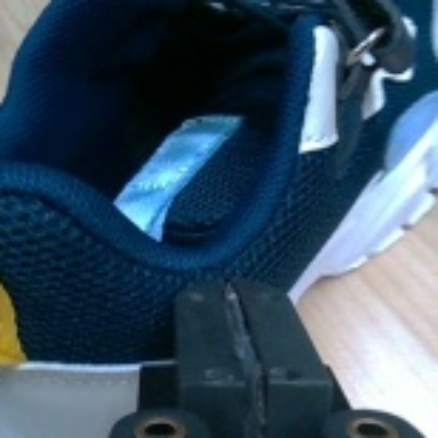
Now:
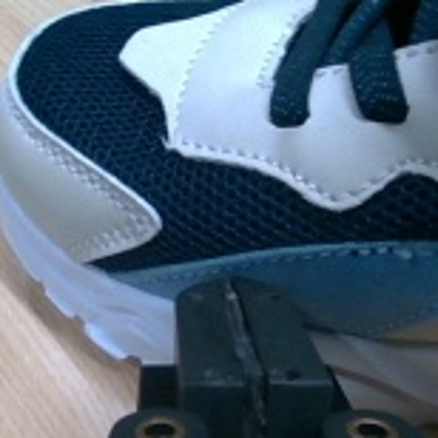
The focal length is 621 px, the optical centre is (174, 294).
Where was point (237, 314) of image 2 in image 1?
on the gripper
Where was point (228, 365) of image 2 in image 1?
on the gripper
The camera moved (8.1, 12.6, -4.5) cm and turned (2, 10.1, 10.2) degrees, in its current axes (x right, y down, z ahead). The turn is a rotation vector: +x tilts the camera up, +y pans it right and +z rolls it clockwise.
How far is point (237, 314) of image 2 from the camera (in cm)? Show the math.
In image 1: it moves with the camera, so can't triangulate
Depth ~ 9.3 cm
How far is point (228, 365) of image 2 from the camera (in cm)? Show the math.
In image 1: it moves with the camera, so can't triangulate
Depth ~ 7.9 cm
